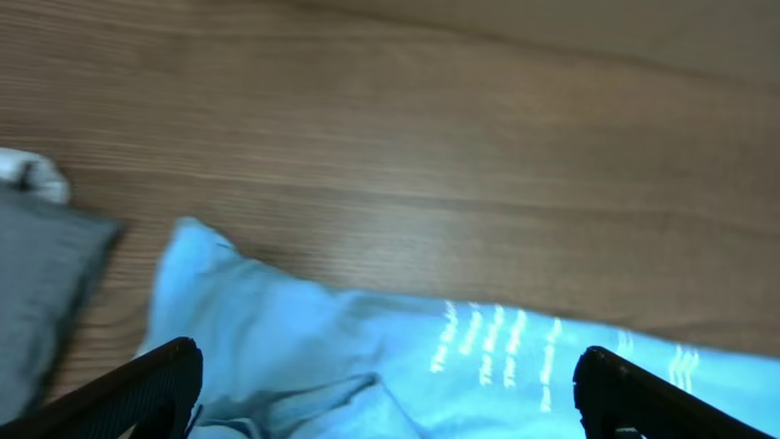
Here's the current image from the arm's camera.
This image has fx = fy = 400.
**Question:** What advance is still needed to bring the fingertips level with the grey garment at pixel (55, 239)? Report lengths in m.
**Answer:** approximately 0.131 m

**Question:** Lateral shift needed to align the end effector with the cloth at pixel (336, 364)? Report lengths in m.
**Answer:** left 0.039 m

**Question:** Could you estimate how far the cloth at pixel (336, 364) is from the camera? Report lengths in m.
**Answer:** approximately 0.289 m

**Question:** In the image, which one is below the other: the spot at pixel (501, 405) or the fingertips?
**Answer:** the spot at pixel (501, 405)

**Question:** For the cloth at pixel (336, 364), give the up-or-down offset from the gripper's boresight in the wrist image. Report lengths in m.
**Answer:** down 0.149 m

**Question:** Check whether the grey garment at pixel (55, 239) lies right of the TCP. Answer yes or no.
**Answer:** no

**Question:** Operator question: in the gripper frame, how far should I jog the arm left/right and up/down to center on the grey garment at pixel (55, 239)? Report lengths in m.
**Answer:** left 0.197 m, down 0.039 m

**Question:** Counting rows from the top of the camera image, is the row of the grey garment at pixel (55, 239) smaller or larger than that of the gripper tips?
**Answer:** smaller

